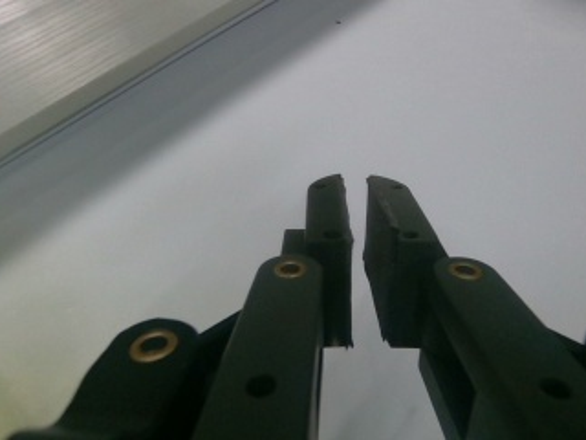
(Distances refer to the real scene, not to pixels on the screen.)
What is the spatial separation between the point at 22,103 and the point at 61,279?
0.085 meters

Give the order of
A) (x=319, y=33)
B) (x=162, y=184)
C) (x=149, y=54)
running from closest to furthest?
(x=162, y=184) < (x=149, y=54) < (x=319, y=33)

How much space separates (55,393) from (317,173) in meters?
0.127

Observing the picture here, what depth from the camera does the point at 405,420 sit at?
0.421 ft

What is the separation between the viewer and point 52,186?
0.183 metres

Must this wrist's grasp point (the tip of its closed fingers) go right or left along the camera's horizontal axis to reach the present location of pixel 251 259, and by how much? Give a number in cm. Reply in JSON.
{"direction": "left", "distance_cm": 3.6}

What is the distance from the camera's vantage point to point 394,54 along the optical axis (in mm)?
219

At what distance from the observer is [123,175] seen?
18.4 cm

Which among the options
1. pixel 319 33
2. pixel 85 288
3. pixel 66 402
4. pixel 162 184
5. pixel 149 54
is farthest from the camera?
pixel 319 33

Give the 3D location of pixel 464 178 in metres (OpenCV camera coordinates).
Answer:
(0.078, -0.019, 0.176)

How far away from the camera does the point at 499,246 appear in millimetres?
158

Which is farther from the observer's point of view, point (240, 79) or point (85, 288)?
point (240, 79)

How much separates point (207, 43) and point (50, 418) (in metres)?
0.190

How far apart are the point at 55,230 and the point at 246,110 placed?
0.099 meters

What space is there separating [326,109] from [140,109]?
9.3cm

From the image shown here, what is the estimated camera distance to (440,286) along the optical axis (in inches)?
2.71

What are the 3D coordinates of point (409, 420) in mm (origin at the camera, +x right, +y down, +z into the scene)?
(39, 66, 128)

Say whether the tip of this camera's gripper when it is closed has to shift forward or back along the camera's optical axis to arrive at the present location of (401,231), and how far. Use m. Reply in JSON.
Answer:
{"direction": "back", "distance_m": 0.026}

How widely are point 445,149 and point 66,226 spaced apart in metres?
0.170

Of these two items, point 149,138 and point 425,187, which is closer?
point 425,187

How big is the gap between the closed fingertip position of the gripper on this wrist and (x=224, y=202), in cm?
8.2

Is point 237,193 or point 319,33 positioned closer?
point 237,193

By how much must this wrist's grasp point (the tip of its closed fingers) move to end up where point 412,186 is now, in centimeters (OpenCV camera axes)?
(3.4, -1.7, 6.5)

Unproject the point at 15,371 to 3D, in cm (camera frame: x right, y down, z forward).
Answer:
(-9.4, 5.2, 14.4)

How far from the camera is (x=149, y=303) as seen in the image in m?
0.154

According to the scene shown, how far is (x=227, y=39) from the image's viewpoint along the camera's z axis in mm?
228

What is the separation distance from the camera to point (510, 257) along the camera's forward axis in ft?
0.511
